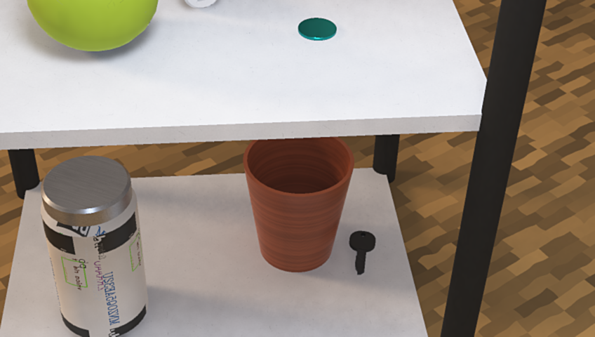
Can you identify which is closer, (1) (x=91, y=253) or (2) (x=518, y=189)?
(1) (x=91, y=253)

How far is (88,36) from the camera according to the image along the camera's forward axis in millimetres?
505

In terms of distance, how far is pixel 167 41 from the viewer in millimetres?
545

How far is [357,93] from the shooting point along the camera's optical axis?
1.676 feet

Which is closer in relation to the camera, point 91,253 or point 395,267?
point 91,253

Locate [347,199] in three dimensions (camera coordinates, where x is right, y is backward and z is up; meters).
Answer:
(0.043, -0.814, -0.026)

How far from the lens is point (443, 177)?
0.855m

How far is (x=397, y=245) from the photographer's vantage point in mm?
772

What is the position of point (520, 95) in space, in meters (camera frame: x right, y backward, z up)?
(0.112, -0.481, 0.037)

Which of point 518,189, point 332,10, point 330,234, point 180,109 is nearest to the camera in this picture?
point 180,109

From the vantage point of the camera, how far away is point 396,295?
0.730 m

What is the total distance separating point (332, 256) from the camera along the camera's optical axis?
2.494ft

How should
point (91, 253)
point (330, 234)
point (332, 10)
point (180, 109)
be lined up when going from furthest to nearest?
point (330, 234) → point (91, 253) → point (332, 10) → point (180, 109)

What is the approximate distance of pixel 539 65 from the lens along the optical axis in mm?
999

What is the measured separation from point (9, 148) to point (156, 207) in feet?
1.050

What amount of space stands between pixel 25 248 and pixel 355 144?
31.1cm

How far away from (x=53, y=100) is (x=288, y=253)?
27.8 cm

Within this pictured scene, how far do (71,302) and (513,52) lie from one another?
1.185 ft

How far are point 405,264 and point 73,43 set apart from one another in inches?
13.74

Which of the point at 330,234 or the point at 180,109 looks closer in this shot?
the point at 180,109

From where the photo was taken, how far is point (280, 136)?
19.51 inches

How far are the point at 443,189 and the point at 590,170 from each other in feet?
0.463

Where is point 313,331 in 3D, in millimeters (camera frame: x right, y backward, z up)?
(12, -700, -119)
